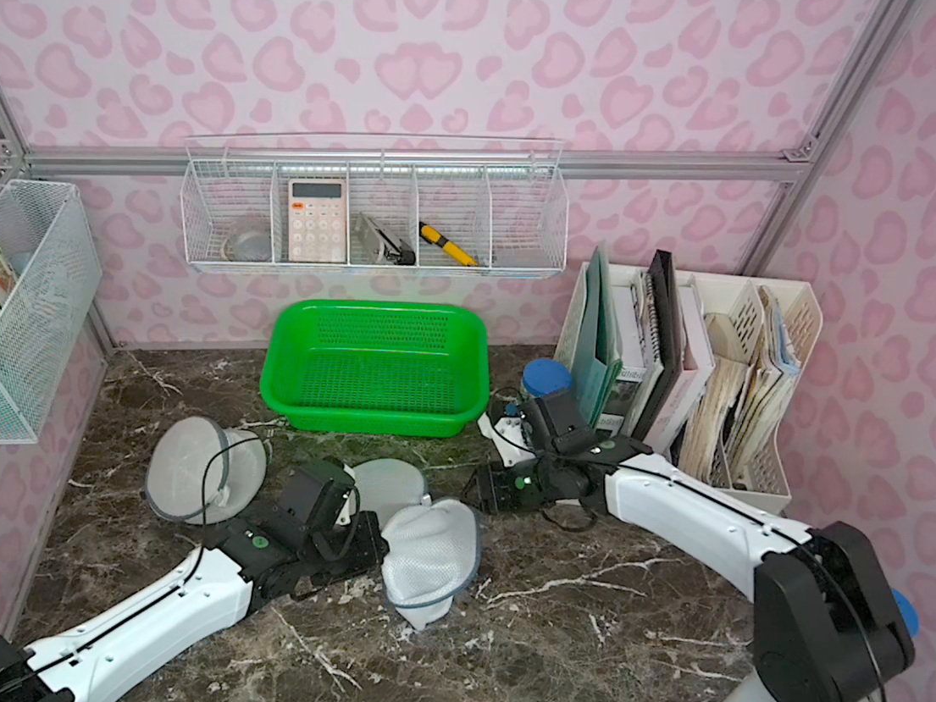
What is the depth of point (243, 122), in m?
0.94
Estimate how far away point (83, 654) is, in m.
0.46
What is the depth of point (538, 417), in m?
0.74
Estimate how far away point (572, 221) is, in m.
1.08
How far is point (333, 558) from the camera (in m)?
0.67
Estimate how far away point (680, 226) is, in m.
1.08
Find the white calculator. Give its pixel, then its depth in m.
(316, 206), 0.960 m
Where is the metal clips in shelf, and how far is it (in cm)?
(400, 251), 93.3 cm
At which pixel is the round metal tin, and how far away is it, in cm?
(248, 245), 94.7 cm
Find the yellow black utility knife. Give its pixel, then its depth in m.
(424, 230), 1.006 m
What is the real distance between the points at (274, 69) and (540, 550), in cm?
79.8
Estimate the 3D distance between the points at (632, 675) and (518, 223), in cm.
69.9
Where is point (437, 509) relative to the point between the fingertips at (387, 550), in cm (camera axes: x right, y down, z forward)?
7.4, -3.7, 9.5
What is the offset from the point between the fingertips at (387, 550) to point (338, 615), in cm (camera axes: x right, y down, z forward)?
-6.8, 10.8, 7.1
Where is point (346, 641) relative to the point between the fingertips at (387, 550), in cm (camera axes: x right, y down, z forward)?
-5.5, 13.7, 4.9
